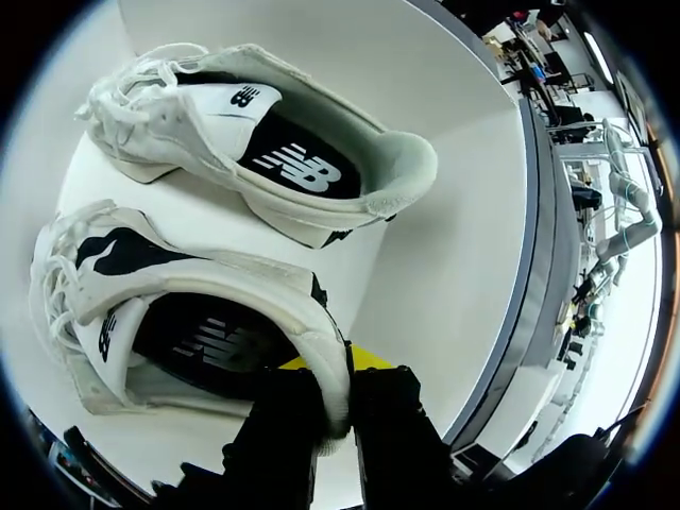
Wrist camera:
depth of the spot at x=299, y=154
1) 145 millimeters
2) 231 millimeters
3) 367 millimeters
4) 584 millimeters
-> 1
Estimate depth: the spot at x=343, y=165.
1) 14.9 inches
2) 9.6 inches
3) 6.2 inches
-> 3
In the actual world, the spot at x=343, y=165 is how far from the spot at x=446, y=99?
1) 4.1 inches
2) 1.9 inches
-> 1
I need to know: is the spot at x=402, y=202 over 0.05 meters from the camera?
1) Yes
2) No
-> 1
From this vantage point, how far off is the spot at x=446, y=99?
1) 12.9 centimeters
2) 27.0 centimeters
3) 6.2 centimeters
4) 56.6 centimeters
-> 1
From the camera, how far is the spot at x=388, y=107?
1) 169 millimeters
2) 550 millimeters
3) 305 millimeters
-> 1
